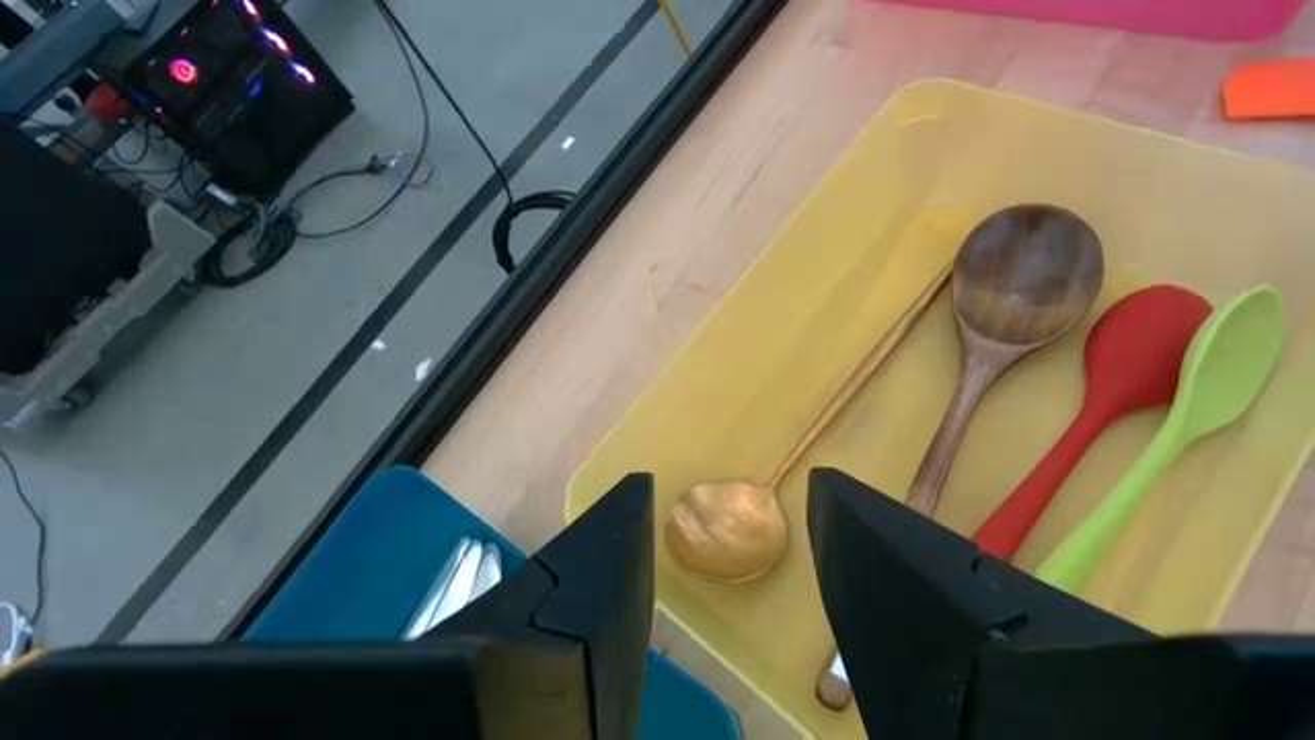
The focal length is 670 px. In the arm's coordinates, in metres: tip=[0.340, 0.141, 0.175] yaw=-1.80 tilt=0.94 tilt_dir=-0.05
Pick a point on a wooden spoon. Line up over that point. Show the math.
Wooden spoon: at (728, 527)
Where the gripper would land: (807, 669)
Offset right in the picture ≈ -0.023 m
Offset up in the picture ≈ 0.052 m
Picture right, in the arm's axes = (cos(yaw), sin(yaw)) = (cos(-1.80), sin(-1.80)) = (-0.227, -0.974)
Picture up, in the arm's axes = (-sin(yaw), cos(yaw)) = (0.974, -0.227)
Move = offset right × picture right + offset up × picture up = -0.023 × (-0.227, -0.974) + 0.052 × (0.974, -0.227) = (0.056, 0.011) m
Goal = tip + move = (0.340, 0.141) + (0.056, 0.011) = (0.396, 0.152) m
Distance to move = √(0.056² + 0.011²) = 0.057 m
Already lined up (within 0.02 m)? 0.057 ≥ 0.02, so no
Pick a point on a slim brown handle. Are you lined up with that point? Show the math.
Slim brown handle: at (915, 309)
Where the gripper would land: (807, 669)
Offset right in the picture ≈ 0.070 m
Offset up in the picture ≈ 0.154 m
Picture right, in the arm's axes = (cos(yaw), sin(yaw)) = (cos(-1.80), sin(-1.80)) = (-0.227, -0.974)
Picture up, in the arm's axes = (-sin(yaw), cos(yaw)) = (0.974, -0.227)
Move = offset right × picture right + offset up × picture up = 0.070 × (-0.227, -0.974) + 0.154 × (0.974, -0.227) = (0.134, -0.103) m
Goal = tip + move = (0.340, 0.141) + (0.134, -0.103) = (0.474, 0.038) m
Distance to move = √(0.134² + (-0.103)²) = 0.169 m
Lined up (within 0.02 m)? 0.169 ≥ 0.02, so no
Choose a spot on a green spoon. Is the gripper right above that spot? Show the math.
Green spoon: at (1235, 348)
Where the gripper would land: (807, 669)
Offset right in the picture ≈ 0.172 m
Offset up in the picture ≈ 0.098 m
Picture right, in the arm's axes = (cos(yaw), sin(yaw)) = (cos(-1.80), sin(-1.80)) = (-0.227, -0.974)
Picture up, in the arm's axes = (-sin(yaw), cos(yaw)) = (0.974, -0.227)
Move = offset right × picture right + offset up × picture up = 0.172 × (-0.227, -0.974) + 0.098 × (0.974, -0.227) = (0.056, -0.190) m
Goal = tip + move = (0.340, 0.141) + (0.056, -0.190) = (0.396, -0.049) m
Distance to move = √(0.056² + (-0.190)²) = 0.198 m
Lined up (within 0.02 m)? 0.198 ≥ 0.02, so no
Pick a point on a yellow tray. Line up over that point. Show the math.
Yellow tray: at (1198, 212)
Where the gripper would land: (807, 669)
Offset right in the picture ≈ 0.201 m
Offset up in the picture ≈ 0.182 m
Picture right, in the arm's axes = (cos(yaw), sin(yaw)) = (cos(-1.80), sin(-1.80)) = (-0.227, -0.974)
Picture up, in the arm's axes = (-sin(yaw), cos(yaw)) = (0.974, -0.227)
Move = offset right × picture right + offset up × picture up = 0.201 × (-0.227, -0.974) + 0.182 × (0.974, -0.227) = (0.132, -0.237) m
Goal = tip + move = (0.340, 0.141) + (0.132, -0.237) = (0.472, -0.096) m
Distance to move = √(0.132² + (-0.237)²) = 0.271 m
Already lined up (within 0.02 m)? 0.271 ≥ 0.02, so no
